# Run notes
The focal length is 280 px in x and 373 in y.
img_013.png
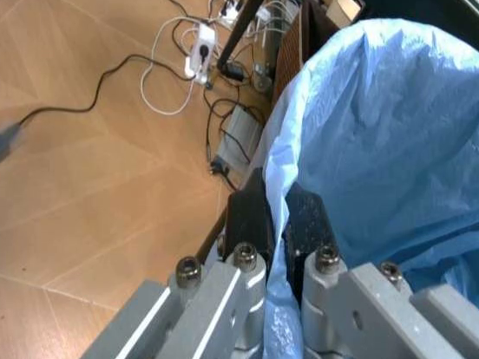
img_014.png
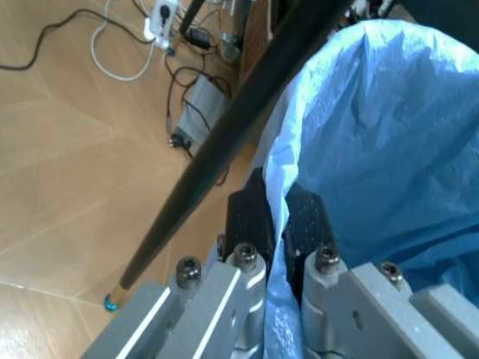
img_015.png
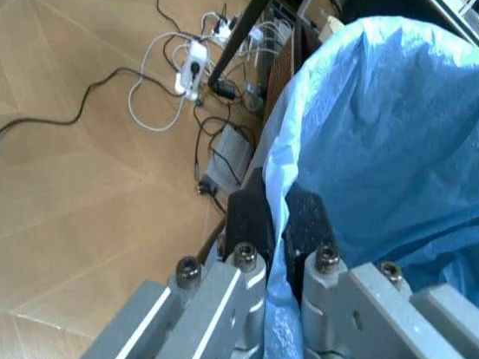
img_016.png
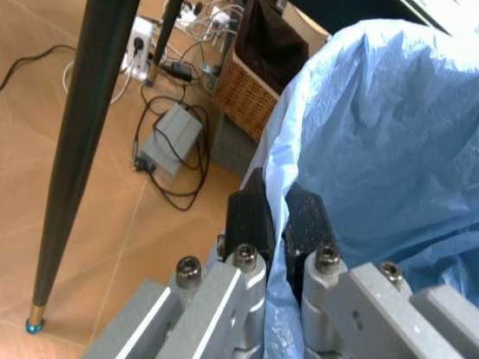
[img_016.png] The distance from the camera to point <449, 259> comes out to 20.2 cm.
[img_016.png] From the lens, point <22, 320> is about 65.6 cm away.
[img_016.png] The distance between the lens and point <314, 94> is 13.6 cm.
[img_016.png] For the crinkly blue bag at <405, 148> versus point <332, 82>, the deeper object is the crinkly blue bag at <405, 148>.
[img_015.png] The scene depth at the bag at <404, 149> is 17.7 cm.
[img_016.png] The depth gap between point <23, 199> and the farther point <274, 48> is 55.0 cm.
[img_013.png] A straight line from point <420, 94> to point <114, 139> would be 93.6 cm long.
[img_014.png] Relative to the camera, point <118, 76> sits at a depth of 98.7 cm.
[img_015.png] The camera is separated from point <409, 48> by 14.5 cm.
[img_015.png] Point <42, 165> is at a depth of 80.5 cm.
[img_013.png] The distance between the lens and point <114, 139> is 94.4 cm.
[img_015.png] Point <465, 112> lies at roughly 16.3 cm from the camera.
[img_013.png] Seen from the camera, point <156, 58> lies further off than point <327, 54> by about 104.4 cm.
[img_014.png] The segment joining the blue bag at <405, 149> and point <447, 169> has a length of 3.1 cm.
